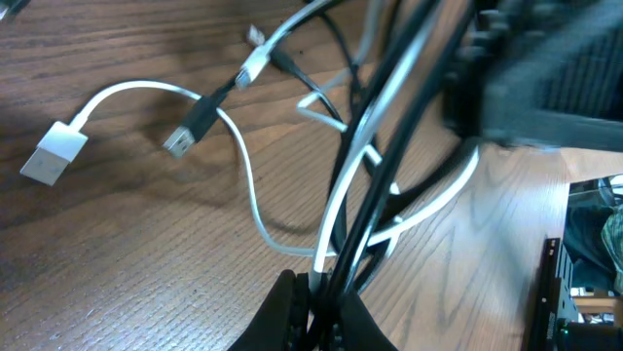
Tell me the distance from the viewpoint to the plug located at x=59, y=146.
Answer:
6 in.
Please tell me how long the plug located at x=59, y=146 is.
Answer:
1 in.
